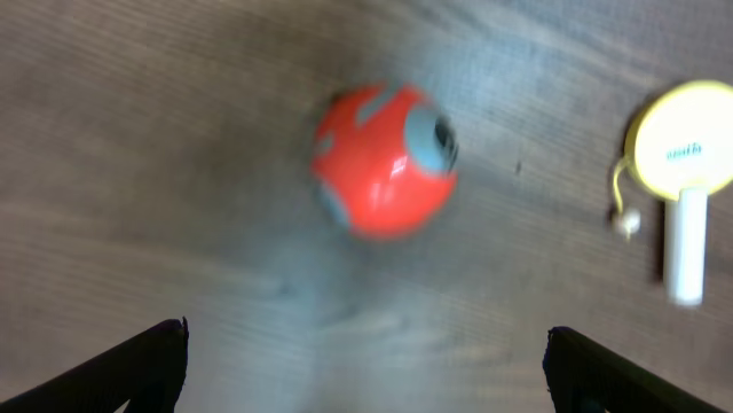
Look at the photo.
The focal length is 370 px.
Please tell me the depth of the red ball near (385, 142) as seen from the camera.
It's 12.3cm away.
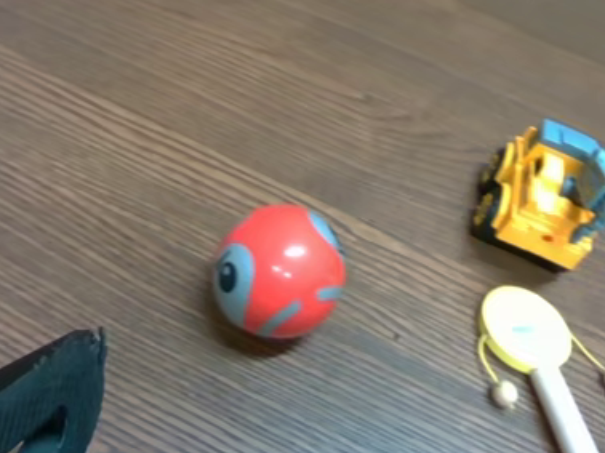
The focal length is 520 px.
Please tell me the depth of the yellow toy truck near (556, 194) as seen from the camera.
It's 29.1cm away.
